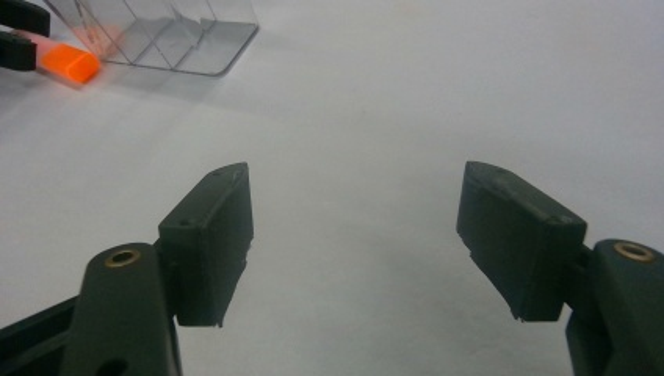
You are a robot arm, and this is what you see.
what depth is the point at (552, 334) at around 117 mm
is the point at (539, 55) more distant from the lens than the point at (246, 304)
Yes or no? yes
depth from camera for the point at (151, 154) around 202 mm
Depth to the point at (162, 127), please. around 213 mm
